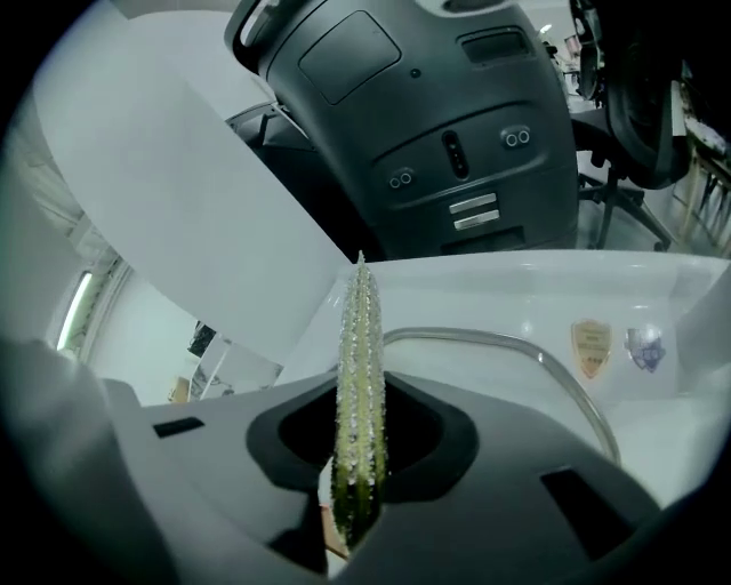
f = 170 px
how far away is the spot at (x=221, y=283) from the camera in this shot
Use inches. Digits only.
7.6
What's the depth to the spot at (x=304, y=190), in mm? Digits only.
542
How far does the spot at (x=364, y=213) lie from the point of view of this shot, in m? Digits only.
0.436
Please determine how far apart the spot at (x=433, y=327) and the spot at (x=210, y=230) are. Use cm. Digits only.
29.9
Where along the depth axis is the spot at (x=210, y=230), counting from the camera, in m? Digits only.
0.179
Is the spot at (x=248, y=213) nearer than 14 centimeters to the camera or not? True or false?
false
